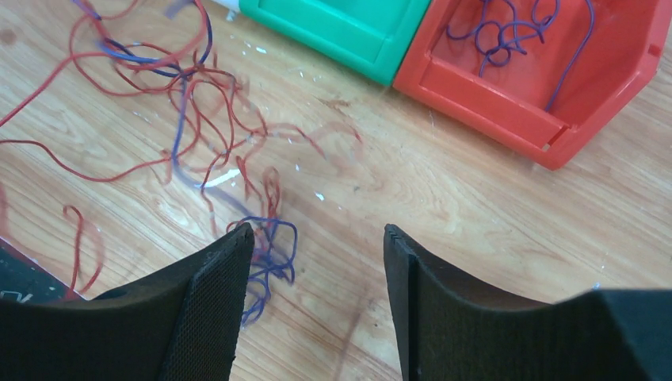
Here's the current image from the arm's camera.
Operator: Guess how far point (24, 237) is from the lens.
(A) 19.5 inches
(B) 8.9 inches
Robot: B
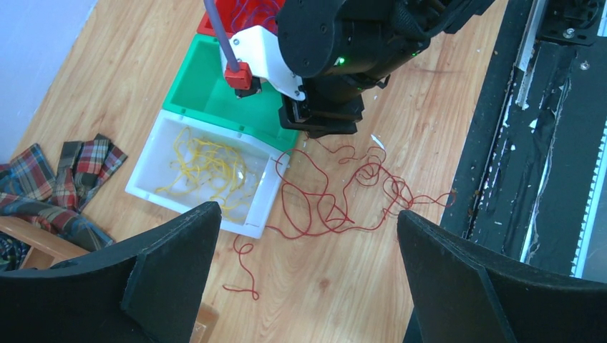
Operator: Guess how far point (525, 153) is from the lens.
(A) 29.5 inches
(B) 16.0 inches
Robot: B
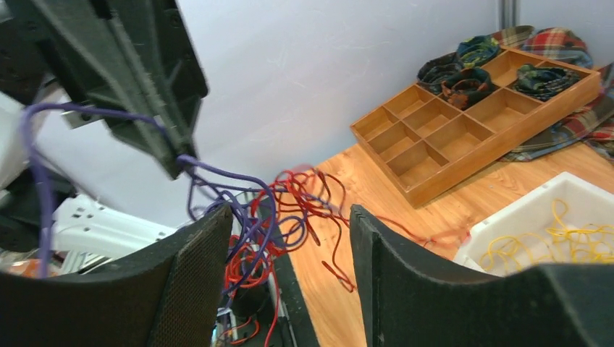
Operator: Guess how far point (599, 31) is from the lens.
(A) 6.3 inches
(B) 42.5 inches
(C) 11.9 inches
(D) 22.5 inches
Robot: D
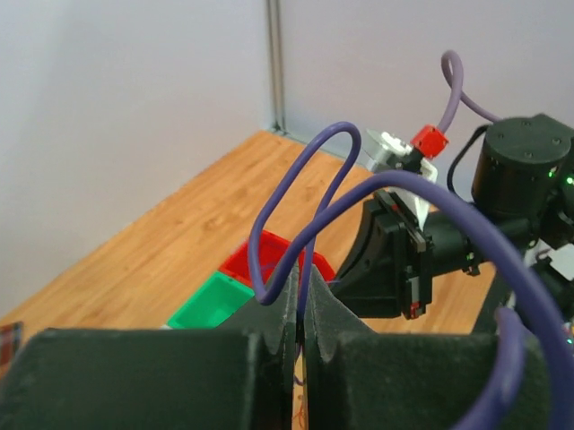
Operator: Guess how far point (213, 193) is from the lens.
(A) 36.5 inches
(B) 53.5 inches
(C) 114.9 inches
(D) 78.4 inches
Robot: A
